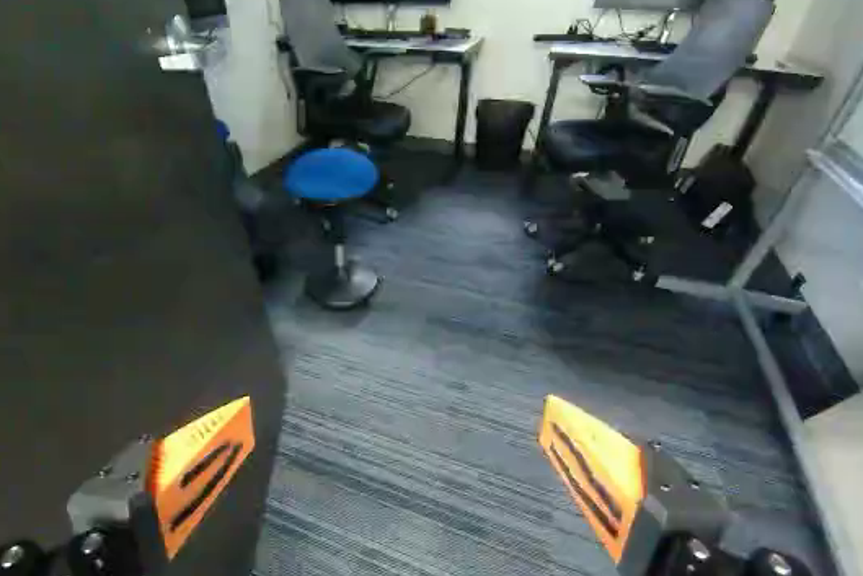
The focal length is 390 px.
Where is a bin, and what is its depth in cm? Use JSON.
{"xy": [504, 131], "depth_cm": 250.3}
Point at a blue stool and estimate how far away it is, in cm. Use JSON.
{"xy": [330, 173], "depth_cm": 133.5}
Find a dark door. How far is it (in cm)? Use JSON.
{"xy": [33, 268], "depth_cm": 36.4}
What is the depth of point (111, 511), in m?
0.110
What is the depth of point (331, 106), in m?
1.960
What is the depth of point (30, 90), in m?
0.354
